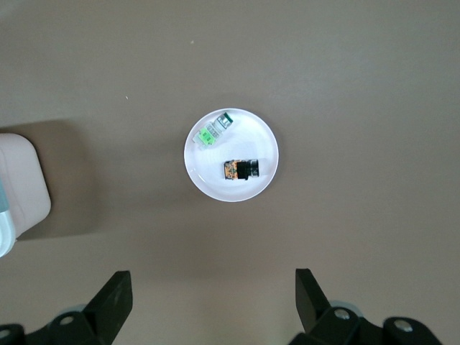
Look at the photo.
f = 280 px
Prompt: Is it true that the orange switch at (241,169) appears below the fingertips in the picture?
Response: No.

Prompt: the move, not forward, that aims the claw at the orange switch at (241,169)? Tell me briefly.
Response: Translate 0.034 metres right and 0.023 metres up.

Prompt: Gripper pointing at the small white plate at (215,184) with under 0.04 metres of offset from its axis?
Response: yes

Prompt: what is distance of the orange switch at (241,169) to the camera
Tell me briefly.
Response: It's 0.536 metres away.

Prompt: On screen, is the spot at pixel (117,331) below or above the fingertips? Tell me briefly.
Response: The spot at pixel (117,331) appears below the fingertips in the shot.

